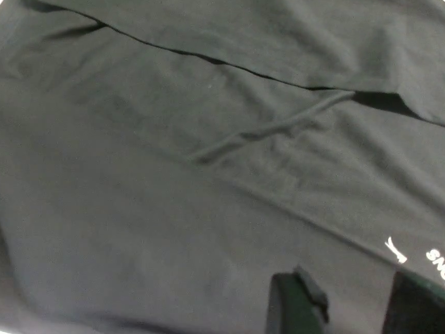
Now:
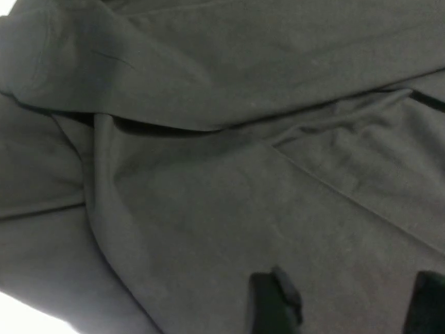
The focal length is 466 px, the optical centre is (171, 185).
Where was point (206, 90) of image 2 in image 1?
[154, 109]
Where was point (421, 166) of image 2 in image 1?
[356, 162]
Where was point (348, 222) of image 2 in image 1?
[293, 217]
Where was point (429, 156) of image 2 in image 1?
[362, 153]
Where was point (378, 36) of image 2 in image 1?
[307, 54]
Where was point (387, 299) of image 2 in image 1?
[334, 285]
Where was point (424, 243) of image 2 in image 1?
[364, 230]
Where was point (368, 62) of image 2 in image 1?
[300, 76]
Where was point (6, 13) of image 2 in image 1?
out of view
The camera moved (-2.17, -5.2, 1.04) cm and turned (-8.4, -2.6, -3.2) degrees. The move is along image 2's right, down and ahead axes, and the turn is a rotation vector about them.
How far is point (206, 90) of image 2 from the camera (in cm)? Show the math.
In image 1: (154, 109)
Lens distortion: small
Without the rotation = (154, 109) rotated by (8.4, 2.6, 3.2) degrees = (181, 36)
Disparity in y = 36 - 90 = -54 px
Pixels from centre = 36 - 185 = -149 px
Depth = (focal length × move down - pixels from centre × move ahead) / disparity = (466 × (-5.2) - (-149) × 1.04) / (-54) = (-2423.2 - (-154.96)) / (-54) = -2268.24 / (-54) = 42.0 cm
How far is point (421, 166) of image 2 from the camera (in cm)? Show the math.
In image 1: (356, 162)
Lens distortion: small
Without the rotation = (356, 162) rotated by (8.4, 2.6, 3.2) degrees = (387, 103)
Disparity in y = 103 - 166 = -63 px
Pixels from centre = 103 - 185 = -82 px
Depth = (focal length × move down - pixels from centre × move ahead) / disparity = (466 × (-5.2) - (-82) × 1.04) / (-63) = (-2423.2 - (-85.28)) / (-63) = -2337.92 / (-63) = 37.1 cm
